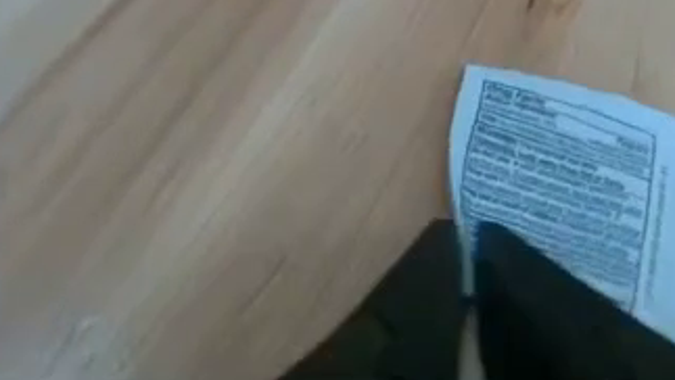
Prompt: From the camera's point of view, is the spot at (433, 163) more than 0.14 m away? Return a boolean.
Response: false

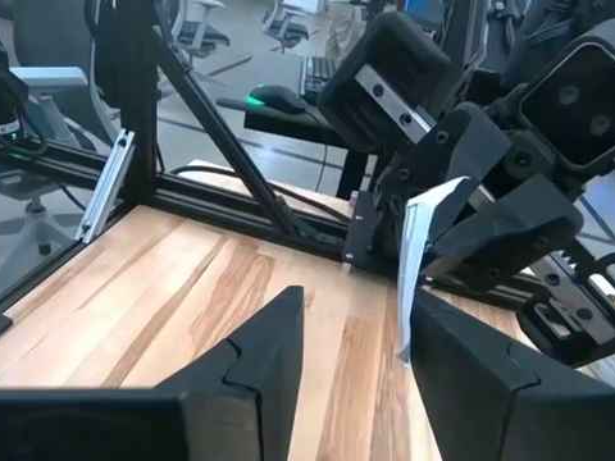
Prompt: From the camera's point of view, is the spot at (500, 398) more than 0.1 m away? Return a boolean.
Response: false

